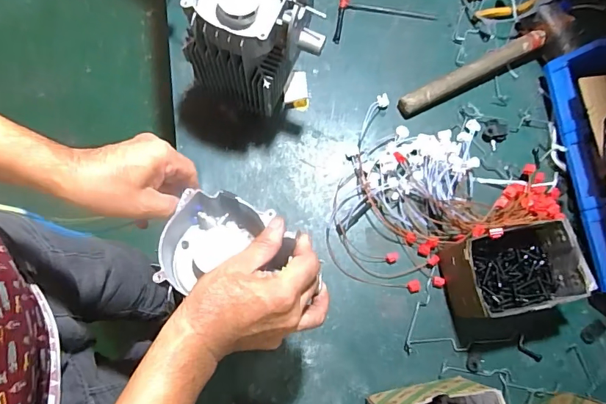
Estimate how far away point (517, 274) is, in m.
0.518
